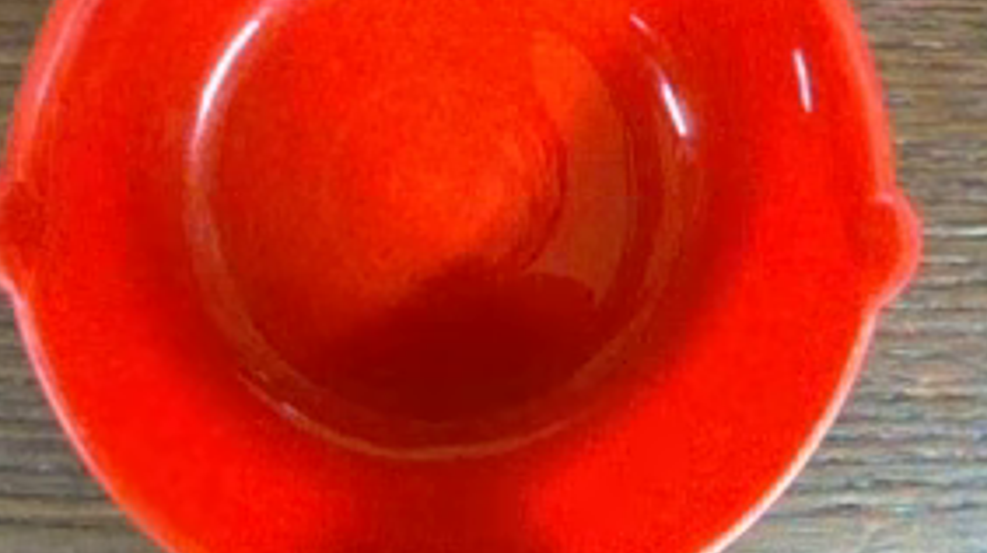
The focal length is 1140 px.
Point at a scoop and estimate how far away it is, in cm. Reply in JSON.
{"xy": [449, 232], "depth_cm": 9.8}
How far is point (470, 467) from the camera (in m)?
0.098
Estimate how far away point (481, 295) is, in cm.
9.9
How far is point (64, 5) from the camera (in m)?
0.081
